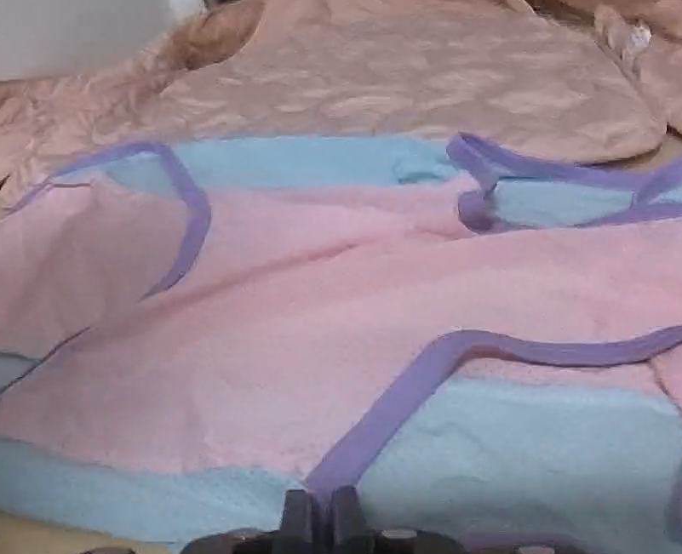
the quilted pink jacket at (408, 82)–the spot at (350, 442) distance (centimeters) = 38.9
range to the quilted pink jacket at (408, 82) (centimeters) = 50.0
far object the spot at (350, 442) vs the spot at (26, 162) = spot at (26, 162)
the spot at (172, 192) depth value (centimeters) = 38.9
